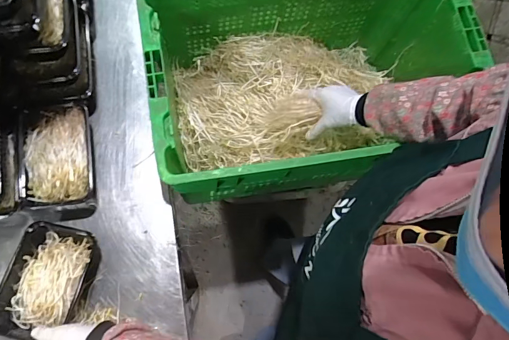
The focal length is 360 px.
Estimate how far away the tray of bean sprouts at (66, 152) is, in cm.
65.1
